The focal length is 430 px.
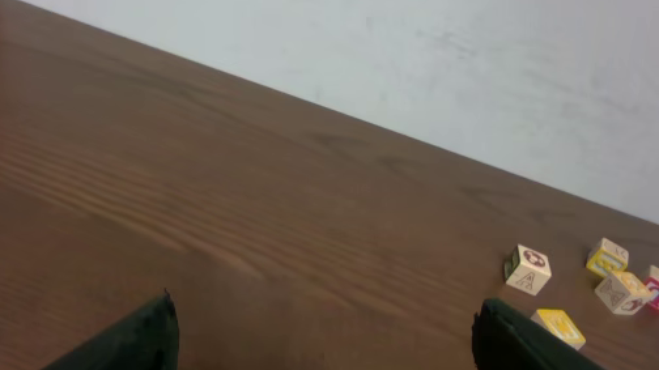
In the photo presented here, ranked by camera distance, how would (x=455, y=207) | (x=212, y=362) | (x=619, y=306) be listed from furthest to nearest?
(x=455, y=207) → (x=619, y=306) → (x=212, y=362)

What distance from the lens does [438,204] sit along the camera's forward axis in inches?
19.46

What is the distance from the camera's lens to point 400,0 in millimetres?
528

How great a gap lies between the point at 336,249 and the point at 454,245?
0.446ft

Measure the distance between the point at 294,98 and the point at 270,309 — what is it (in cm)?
37.4

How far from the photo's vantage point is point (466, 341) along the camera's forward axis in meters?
0.334

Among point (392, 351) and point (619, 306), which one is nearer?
point (392, 351)

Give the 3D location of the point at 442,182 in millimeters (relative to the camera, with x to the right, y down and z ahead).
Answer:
(143, -4, 539)

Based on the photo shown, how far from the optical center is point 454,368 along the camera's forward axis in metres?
0.311

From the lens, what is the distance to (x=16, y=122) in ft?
1.246

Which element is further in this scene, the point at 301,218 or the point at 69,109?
the point at 69,109

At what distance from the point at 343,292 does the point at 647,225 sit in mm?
547

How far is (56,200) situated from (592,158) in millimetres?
647

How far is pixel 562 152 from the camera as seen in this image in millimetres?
601

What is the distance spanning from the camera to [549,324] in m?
0.331

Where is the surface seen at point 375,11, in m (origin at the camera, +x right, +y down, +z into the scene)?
(0.060, -0.225, 0.540)

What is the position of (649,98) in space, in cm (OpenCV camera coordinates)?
(41.6, -11.2, 54.4)

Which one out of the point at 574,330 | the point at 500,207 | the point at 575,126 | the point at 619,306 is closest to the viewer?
the point at 574,330

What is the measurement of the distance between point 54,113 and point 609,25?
2.069ft

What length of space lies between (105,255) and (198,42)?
394 millimetres

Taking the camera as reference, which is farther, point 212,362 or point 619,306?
point 619,306

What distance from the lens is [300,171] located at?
45.8cm

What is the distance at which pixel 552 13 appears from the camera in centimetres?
50.9
